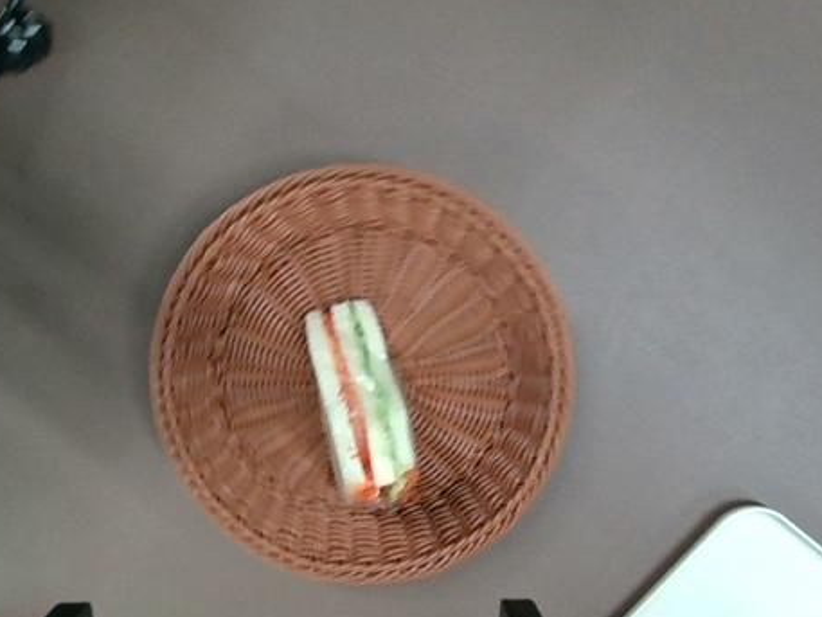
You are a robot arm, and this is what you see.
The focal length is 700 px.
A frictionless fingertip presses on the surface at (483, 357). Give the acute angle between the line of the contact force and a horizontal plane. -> Approximately 85°.
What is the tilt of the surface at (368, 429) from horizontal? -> Approximately 44°.
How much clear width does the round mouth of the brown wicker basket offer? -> Approximately 27.3 centimetres.
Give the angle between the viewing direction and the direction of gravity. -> Approximately 6°.
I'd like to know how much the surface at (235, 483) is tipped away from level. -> Approximately 58°.
